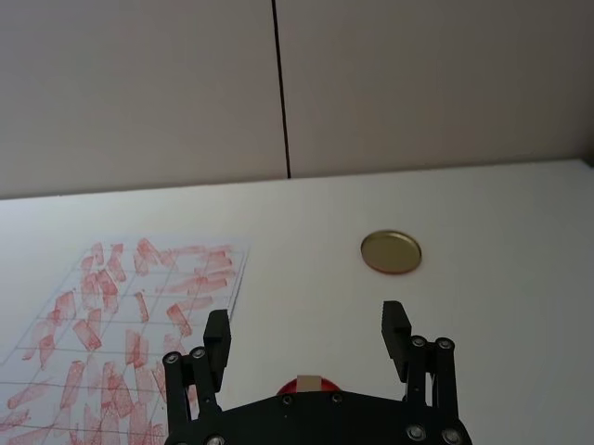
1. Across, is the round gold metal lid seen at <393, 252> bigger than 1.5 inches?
Yes
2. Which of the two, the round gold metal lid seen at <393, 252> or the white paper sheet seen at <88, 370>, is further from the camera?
The round gold metal lid
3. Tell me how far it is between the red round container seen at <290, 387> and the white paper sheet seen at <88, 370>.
About 7.1 inches
